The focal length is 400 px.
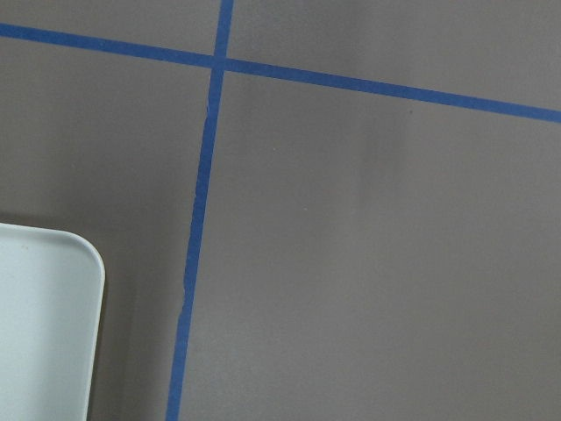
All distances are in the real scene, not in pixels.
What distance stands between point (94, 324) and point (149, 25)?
9.50 inches

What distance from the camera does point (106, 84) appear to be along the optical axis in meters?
0.32

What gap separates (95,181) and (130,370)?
0.15 m

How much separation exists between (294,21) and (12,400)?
377mm

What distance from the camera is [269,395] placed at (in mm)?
335

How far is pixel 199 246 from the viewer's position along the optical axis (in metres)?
0.33

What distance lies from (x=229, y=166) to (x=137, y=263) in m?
0.11

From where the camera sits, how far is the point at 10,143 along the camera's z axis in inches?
12.39

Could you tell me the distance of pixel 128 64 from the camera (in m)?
0.32

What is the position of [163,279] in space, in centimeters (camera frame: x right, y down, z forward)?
(-9.5, 5.7, 32.6)

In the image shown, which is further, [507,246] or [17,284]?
[507,246]

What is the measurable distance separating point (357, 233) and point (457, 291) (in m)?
0.10

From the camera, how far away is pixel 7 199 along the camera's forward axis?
0.32m

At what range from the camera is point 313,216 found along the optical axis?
336 mm

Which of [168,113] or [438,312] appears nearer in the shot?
[168,113]

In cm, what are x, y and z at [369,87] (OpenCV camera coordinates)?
(7.4, -10.2, 33.8)

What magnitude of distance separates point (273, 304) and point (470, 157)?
0.685 feet

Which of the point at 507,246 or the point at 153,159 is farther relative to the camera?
the point at 507,246

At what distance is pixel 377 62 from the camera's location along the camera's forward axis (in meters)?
0.34

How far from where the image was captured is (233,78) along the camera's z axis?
32.9 cm

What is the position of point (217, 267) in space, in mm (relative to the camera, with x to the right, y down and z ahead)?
(-51, 47, 330)
